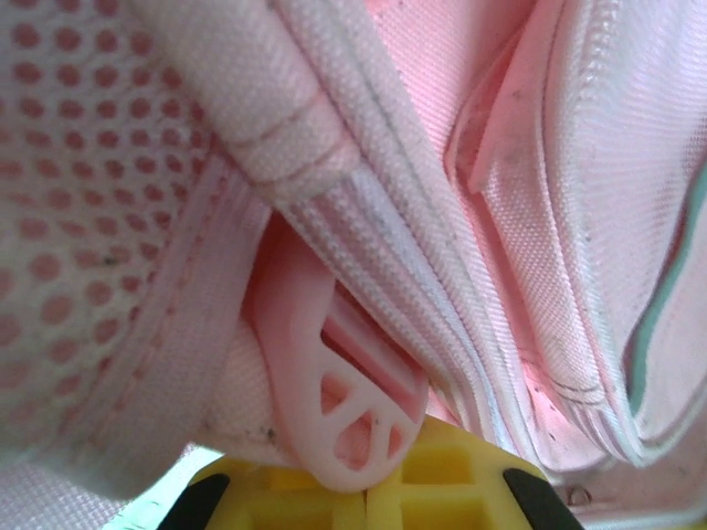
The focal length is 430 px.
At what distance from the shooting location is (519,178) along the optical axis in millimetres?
82

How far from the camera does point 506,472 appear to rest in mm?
63

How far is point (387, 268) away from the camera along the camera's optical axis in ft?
0.206

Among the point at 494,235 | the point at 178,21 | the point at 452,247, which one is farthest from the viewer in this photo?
the point at 494,235

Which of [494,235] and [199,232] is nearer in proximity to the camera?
[199,232]

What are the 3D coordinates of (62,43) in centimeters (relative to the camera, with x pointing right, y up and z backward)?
(-3.3, 2.5, -4.7)

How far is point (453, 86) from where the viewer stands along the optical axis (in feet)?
0.286

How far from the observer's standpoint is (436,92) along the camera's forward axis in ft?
0.283

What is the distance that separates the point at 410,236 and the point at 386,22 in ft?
0.139

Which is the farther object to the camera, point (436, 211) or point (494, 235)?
point (494, 235)

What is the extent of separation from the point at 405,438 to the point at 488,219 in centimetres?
4.6

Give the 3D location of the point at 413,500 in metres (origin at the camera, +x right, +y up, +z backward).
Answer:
(0.008, -0.032, -0.058)

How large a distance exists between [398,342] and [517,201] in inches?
1.45

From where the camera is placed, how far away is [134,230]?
54mm

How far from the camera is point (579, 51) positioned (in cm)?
8.0

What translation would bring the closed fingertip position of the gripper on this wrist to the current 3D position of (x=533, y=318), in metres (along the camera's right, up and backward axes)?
(0.037, 0.023, -0.001)

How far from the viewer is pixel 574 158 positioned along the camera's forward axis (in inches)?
3.29

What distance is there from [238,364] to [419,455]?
34 mm

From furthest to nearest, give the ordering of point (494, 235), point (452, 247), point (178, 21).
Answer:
point (494, 235), point (452, 247), point (178, 21)

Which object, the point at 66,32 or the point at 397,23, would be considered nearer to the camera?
the point at 66,32

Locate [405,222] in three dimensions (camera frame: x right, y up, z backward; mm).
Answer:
(7, 6, -62)

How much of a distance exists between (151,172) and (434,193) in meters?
0.039

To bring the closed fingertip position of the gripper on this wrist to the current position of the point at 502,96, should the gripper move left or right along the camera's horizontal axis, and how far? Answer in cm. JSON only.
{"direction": "right", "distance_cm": 2.6}

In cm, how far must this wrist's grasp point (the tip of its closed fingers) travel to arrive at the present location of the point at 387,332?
3.2

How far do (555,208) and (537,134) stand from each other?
1.4cm

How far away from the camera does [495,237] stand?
0.088 metres
